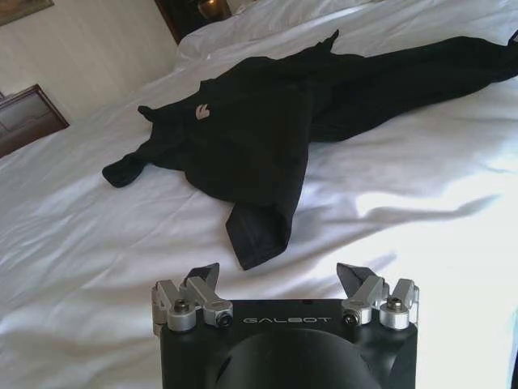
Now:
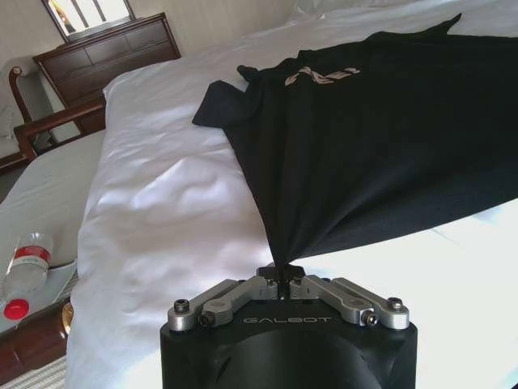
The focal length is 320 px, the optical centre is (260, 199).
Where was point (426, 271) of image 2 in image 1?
[441, 295]
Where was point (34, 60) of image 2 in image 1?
out of view
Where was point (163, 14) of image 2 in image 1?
[36, 86]
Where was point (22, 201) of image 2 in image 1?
out of view
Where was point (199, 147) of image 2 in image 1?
[119, 222]
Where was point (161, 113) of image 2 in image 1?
[60, 193]
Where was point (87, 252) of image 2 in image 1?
out of view
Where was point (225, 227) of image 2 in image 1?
hidden
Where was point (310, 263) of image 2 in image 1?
hidden
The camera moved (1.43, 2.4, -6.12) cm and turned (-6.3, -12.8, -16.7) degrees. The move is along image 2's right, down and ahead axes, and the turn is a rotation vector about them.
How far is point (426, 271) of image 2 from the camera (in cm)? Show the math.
In image 1: (441, 295)
Lens distortion: small
With the camera's turn undone = (441, 295) rotated by (6.3, 12.8, 16.7) degrees = (503, 334)
Parallax in x = 503 - 426 = 77 px
Pixels from centre = 503 - 260 = 243 px
Depth = (focal length * move right - pixels from centre * move ahead) / parallax = (320 * 1.43 - 243 * (-6.12)) / 77 = (457.6 - (-1487.16)) / 77 = 1944.76 / 77 = 25.3 cm
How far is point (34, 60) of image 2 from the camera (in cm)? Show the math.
In image 1: out of view, so can't triangulate
Depth: about 263.9 cm
